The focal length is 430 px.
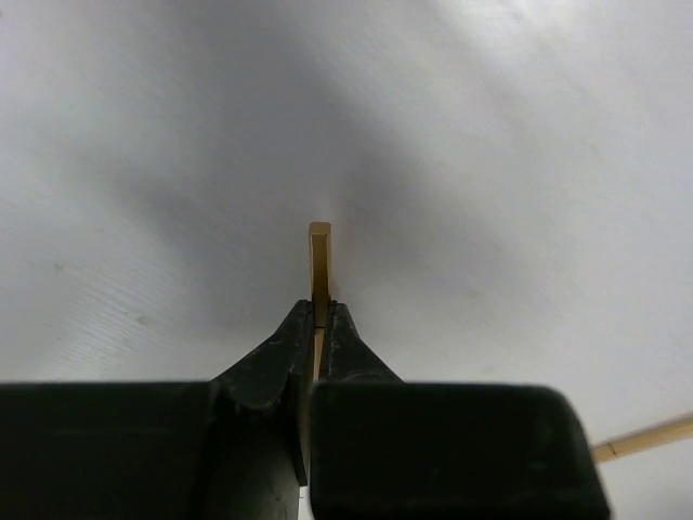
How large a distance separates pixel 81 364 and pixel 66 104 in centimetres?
11.9

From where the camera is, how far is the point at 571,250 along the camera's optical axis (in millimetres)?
141

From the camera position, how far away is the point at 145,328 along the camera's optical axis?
0.17 m

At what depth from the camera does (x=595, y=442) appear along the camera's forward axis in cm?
22.5

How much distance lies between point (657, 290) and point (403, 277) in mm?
94

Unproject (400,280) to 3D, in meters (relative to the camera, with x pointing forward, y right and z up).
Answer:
(0.150, 0.022, -0.006)

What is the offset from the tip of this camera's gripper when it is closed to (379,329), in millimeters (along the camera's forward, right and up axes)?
(17, 21, -9)

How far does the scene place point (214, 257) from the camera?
0.14 m

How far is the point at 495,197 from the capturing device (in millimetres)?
128

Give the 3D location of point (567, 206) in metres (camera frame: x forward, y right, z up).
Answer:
(0.130, 0.070, 0.018)

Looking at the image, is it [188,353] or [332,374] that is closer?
[332,374]

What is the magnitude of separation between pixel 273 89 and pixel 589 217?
103mm

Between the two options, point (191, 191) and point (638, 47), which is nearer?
point (638, 47)

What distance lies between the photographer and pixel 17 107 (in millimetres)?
110

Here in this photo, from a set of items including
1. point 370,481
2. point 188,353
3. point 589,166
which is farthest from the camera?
point 188,353

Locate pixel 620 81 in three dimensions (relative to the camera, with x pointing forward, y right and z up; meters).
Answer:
(0.106, 0.071, 0.046)

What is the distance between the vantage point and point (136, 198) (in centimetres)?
12.8

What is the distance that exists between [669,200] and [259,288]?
135 mm

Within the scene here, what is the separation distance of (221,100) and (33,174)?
63 mm

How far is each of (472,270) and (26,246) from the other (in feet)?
0.49

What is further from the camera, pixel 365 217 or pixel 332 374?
pixel 365 217

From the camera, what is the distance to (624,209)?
5.12 inches

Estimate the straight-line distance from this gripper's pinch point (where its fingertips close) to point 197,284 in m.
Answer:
0.05

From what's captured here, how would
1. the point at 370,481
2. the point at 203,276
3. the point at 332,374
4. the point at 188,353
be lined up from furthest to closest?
the point at 188,353 → the point at 203,276 → the point at 332,374 → the point at 370,481

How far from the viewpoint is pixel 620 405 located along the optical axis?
0.20m

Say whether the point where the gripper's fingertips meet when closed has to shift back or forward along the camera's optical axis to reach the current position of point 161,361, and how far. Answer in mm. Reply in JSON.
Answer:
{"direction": "forward", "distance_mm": 31}

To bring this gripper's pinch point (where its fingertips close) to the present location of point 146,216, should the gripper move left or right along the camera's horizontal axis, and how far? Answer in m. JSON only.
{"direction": "left", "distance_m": 0.055}
